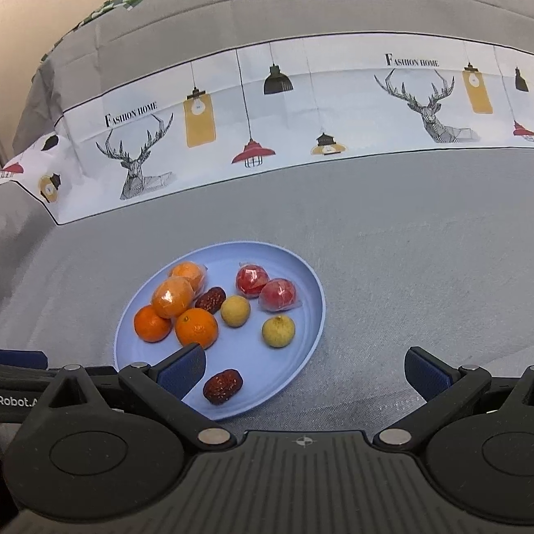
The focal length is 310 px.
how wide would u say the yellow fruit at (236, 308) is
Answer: ~2.6 centimeters.
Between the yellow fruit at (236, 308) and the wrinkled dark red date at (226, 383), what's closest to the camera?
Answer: The wrinkled dark red date.
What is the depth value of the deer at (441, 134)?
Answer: ~53.0 centimeters.
